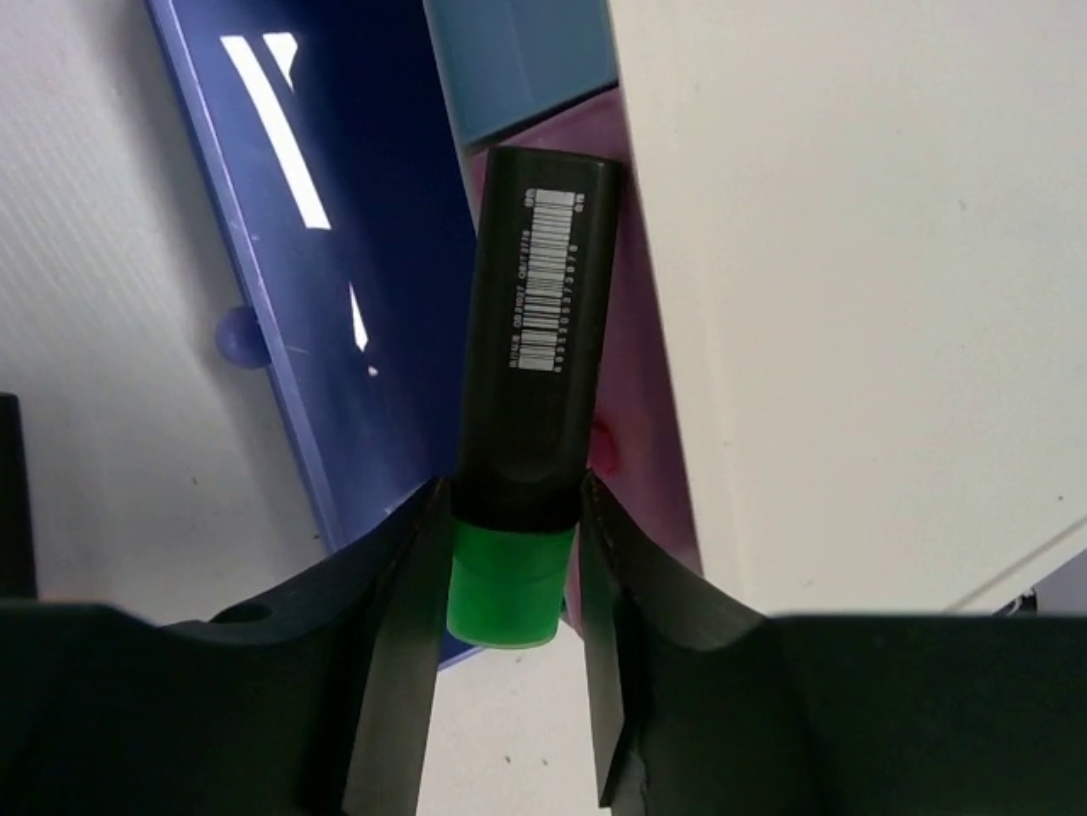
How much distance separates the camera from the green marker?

around 12 cm

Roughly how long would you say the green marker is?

around 10 cm

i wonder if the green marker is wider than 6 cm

nope

